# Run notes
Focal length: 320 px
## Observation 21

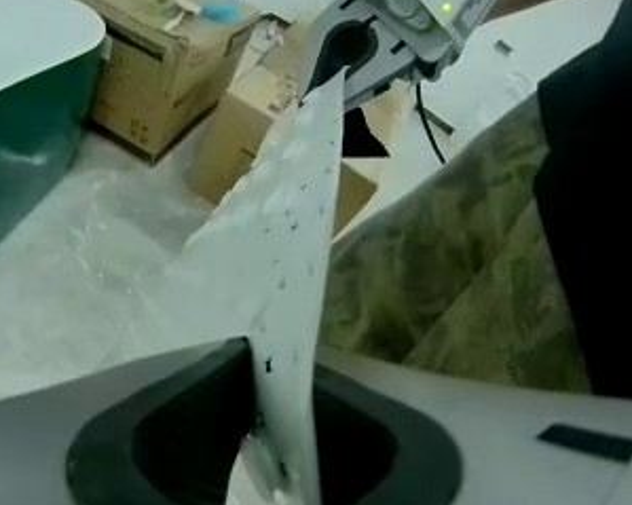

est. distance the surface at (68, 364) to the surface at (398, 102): 56 inches
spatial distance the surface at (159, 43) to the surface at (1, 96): 21 inches
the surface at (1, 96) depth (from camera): 14 inches
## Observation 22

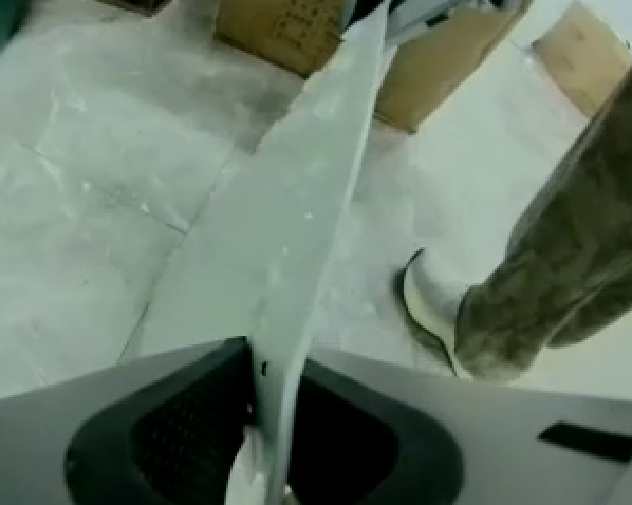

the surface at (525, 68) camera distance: 74 inches
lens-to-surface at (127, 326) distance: 15 inches
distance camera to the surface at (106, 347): 14 inches
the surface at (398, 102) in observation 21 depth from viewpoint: 47 inches
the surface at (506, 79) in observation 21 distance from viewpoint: 113 inches
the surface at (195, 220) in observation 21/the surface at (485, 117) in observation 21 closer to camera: the surface at (195, 220) in observation 21
